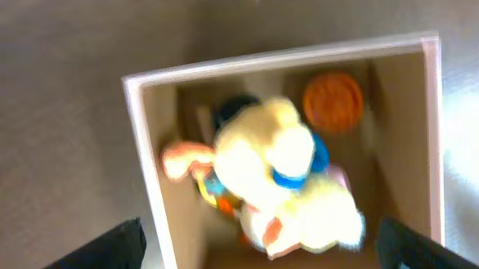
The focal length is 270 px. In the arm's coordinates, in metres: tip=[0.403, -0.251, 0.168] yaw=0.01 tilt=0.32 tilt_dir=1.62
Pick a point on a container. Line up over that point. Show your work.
Container: at (387, 153)
Where the gripper would land: (262, 172)
Gap right in the picture ≈ 0.110 m
Gap up in the picture ≈ 0.003 m
Picture right, in the arm's axes = (cos(yaw), sin(yaw)) = (cos(0.01), sin(0.01)) = (1.000, 0.010)
Picture up, in the arm's axes = (-sin(yaw), cos(yaw)) = (-0.010, 1.000)
Move = gap right × picture right + gap up × picture up = 0.110 × (1.000, 0.010) + 0.003 × (-0.010, 1.000) = (0.110, 0.004) m
New position = tip + move = (0.403, -0.251) + (0.110, 0.004) = (0.513, -0.247) m
Distance to move = √(0.110² + 0.004²) = 0.110 m
Lined up to begin with (within 0.02 m)? 0.110 ≥ 0.02, so no
